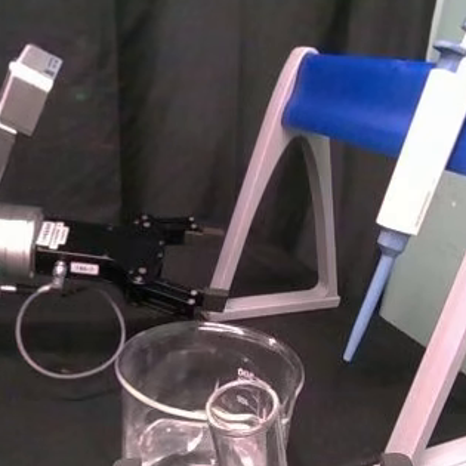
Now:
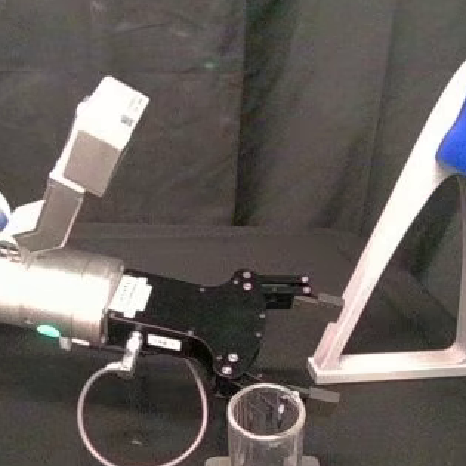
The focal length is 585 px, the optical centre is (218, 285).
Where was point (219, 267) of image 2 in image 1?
hidden
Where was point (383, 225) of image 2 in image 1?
[248, 181]
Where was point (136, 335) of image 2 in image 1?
[60, 263]
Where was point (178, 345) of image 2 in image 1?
[96, 269]
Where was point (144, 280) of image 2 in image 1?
[61, 223]
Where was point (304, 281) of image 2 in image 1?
[190, 220]
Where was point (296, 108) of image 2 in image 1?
[167, 116]
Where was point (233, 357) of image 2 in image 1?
[142, 270]
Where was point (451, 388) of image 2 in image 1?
[319, 316]
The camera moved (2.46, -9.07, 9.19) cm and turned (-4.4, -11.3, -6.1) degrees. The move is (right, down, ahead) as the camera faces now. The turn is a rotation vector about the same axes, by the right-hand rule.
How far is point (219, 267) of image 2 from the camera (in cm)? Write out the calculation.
Same point in image 1: hidden, so can't triangulate
Depth ≈ 71.8 cm
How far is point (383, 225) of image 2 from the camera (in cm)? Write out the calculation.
Same point in image 1: (248, 181)
Lens distortion: small
Without the rotation = (248, 181) rotated by (4.4, 11.3, 6.1) degrees = (382, 140)
Disparity in y = 140 - 225 = -85 px
Pixels from centre = 140 - 285 = -145 px
Depth = (focal length × move down - pixels from centre × move ahead) / disparity = (585 × (-9.07) - (-145) × 9.19) / (-85) = (-5305.95 - (-1332.55)) / (-85) = -3973.4 / (-85) = 46.7 cm
